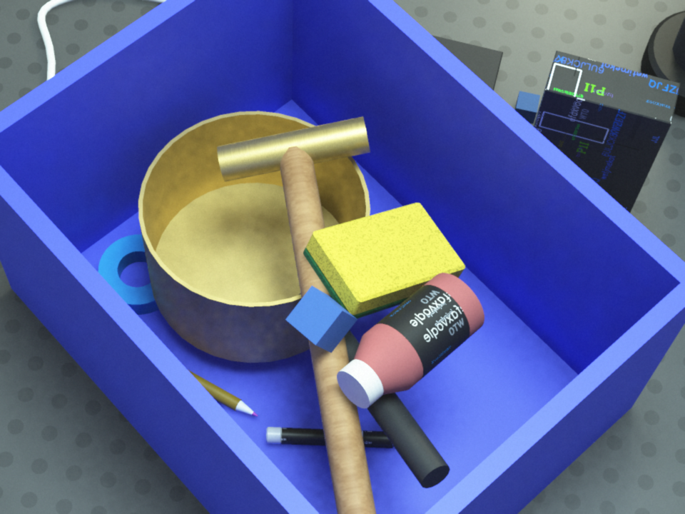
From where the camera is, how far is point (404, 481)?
1047mm

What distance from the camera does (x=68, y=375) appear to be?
107.8 cm

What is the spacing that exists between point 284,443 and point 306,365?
6.9 cm

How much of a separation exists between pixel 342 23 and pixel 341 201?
0.145 meters

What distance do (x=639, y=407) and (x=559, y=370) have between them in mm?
68

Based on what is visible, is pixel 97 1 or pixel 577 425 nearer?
pixel 577 425

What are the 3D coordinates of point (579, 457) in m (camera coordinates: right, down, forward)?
(0.182, 0.154, 1.064)

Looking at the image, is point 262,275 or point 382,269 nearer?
point 382,269

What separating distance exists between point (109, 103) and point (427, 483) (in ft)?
1.152

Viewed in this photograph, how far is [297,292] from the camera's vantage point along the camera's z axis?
1.089 meters

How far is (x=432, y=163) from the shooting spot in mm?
1061

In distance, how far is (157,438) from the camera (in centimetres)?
101.0

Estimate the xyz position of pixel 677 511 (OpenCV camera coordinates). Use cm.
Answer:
(25.3, 19.2, 104.8)

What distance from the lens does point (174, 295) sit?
1010 mm

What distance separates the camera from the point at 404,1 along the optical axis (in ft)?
4.117

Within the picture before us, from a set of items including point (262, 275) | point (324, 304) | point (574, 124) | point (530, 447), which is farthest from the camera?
point (262, 275)

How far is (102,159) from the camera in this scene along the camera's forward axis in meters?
1.040

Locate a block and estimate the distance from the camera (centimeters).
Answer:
(527, 106), 118.7 centimeters

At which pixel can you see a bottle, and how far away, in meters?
(412, 340), 0.904 meters
